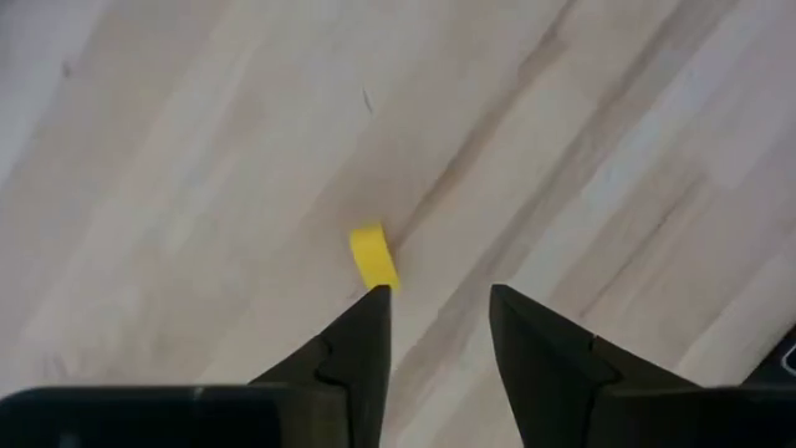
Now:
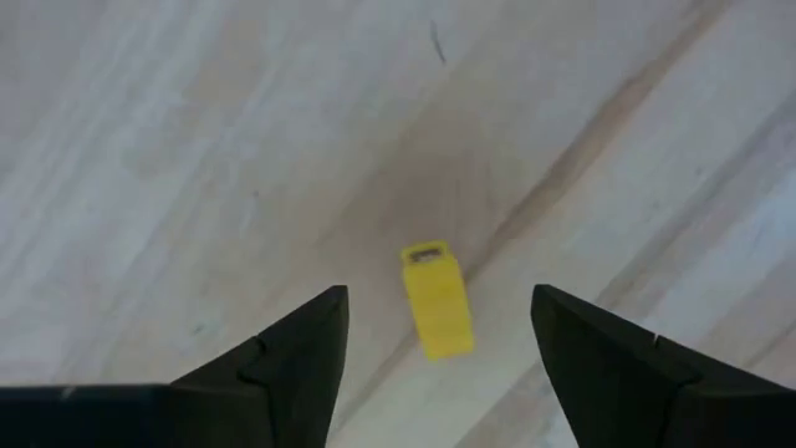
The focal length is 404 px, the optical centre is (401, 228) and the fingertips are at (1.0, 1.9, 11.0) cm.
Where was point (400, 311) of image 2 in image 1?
[350, 271]
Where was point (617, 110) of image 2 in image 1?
[482, 135]
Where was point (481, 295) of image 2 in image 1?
[407, 257]
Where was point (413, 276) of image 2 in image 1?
[358, 249]
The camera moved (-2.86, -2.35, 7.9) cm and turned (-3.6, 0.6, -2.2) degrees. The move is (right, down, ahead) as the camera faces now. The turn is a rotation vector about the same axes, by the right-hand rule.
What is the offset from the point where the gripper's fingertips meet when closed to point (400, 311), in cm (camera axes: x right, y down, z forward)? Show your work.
In image 1: (350, 271)
Lens distortion: small
Without the rotation = (350, 271) rotated by (3.6, -0.6, 2.2) degrees = (345, 243)
Disparity in y = 243 - 311 = -68 px
Pixels from centre = 243 - 228 = 15 px
Depth = (focal length · move down - pixels from centre · move ahead) / disparity = (404 · (-2.35) - 15 · 7.9) / (-68) = (-949.4 - 118.5) / (-68) = -1067.9 / (-68) = 15.7 cm
Right of the camera = (x - centre x) · depth / focal length = (400 - 401) · 15.7 / 404 = 0.0 cm
Down from the camera = (y - centre y) · depth / focal length = (311 - 228) · 15.7 / 404 = 3.2 cm
From the fingertips = (right, down, depth) - fingertips = (0.0, 3.2, 15.7) - (1.0, 1.9, 11.0) = (-1.0, 1.3, 4.7) cm
Is that point where the fingertips would close? no
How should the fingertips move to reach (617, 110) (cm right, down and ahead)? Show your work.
In image 1: (482, 135)
Lens distortion: small
Without the rotation = (482, 135) rotated by (3.6, -0.6, 2.2) degrees = (483, 111)
Disparity in x = 483 - 617 = -134 px
Pixels from centre = 483 - 401 = 82 px
Depth = (focal length · move right - pixels from centre · move ahead) / disparity = (404 · (-2.86) - 82 · 7.9) / (-134) = (-1155.44 - 647.8) / (-134) = -1803.24 / (-134) = 13.5 cm
Right of the camera = (x - centre x) · depth / focal length = (617 - 401) · 13.5 / 404 = 7.2 cm
Down from the camera = (y - centre y) · depth / focal length = (110 - 228) · 13.5 / 404 = -3.9 cm
From the fingertips = (right, down, depth) - fingertips = (7.2, -3.9, 13.5) - (1.0, 1.9, 11.0) = (6.2, -5.8, 2.5) cm
Is that point where the fingertips would close? no
